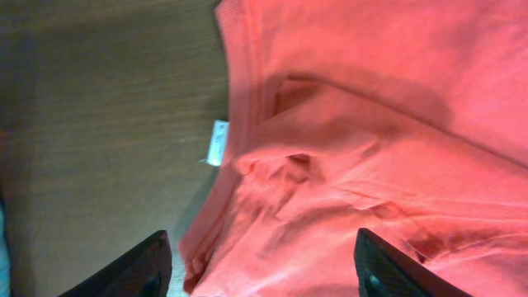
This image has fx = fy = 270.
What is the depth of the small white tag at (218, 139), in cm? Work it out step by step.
Actual size ≈ 3.4 cm
Opposite edges: (213, 165), (222, 121)
Size in pixels = √((222 - 213)² + (165 - 121)²) = 45 px
Distance = focal length · actual size / size in pixels = 270 · 3.4 / 45 = 20.4 cm
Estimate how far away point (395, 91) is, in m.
0.177
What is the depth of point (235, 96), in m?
0.193
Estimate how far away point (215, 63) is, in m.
0.192
